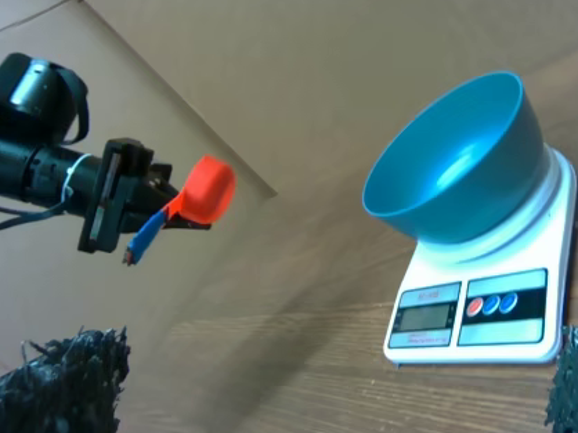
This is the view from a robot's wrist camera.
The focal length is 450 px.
i wonder if the blue bowl is wider than 5 cm
(yes/no)
yes

How far off is the white scale from whoever took this picture, in centimeters? Number only.
33.2

